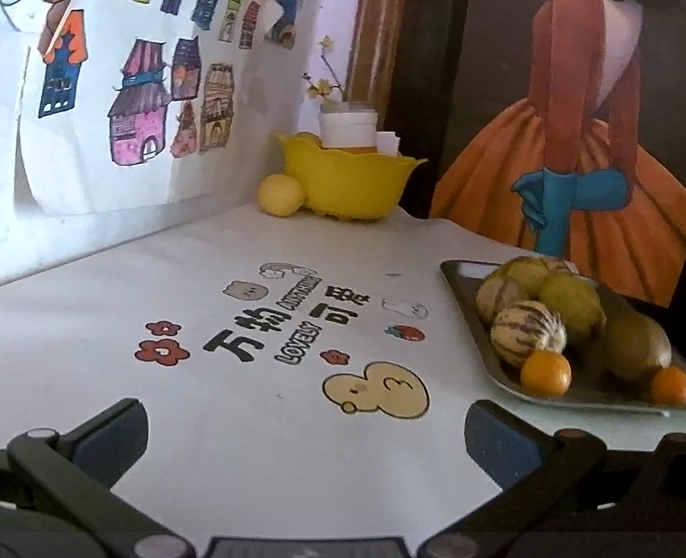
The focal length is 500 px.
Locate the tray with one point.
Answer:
(469,286)

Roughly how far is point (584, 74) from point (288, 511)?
39.35 inches

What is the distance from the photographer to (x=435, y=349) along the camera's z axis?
0.347 meters

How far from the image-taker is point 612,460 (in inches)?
3.34

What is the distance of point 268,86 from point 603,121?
684 mm

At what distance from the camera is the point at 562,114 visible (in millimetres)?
904

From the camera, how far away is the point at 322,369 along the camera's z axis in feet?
0.949

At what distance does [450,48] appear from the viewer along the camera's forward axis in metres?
0.922

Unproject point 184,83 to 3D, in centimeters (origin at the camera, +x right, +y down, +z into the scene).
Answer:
(-14.9, -18.7, 43.2)

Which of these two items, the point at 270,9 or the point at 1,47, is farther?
the point at 270,9

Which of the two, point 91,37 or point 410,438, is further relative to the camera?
point 91,37

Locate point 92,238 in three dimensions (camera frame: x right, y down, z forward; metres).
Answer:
(-0.211, -0.034, 0.381)

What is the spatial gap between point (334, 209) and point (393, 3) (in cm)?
37.3

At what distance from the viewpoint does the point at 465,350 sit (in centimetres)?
35.3

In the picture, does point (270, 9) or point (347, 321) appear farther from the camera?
point (270, 9)

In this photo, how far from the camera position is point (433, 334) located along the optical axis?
371 millimetres

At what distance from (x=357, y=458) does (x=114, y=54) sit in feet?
1.113

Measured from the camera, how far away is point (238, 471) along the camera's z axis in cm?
19.1
